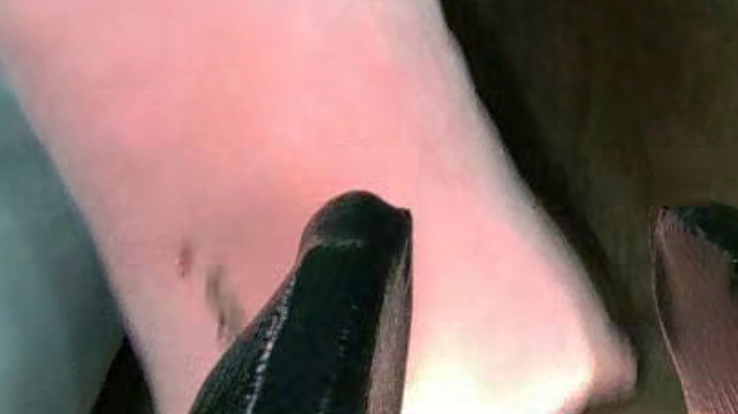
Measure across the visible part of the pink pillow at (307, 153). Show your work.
Actual span ≈ 21.2 cm
Endpoints: (102, 256), (466, 74)
Span in pixels = √((466 − 102)² + (256 − 74)²) = 407 px
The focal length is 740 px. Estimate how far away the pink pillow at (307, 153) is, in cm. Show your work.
Depth = focal length × actual span ÷ span in pixels = 740 × 21.2 ÷ 407 = 38.5 cm
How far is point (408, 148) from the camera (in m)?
0.379
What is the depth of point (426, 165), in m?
0.381
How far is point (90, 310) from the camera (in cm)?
42.8
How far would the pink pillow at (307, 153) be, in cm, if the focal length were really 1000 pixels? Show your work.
Depth = focal length × actual span ÷ span in pixels = 1000 × 21.2 ÷ 407 = 52.1 cm
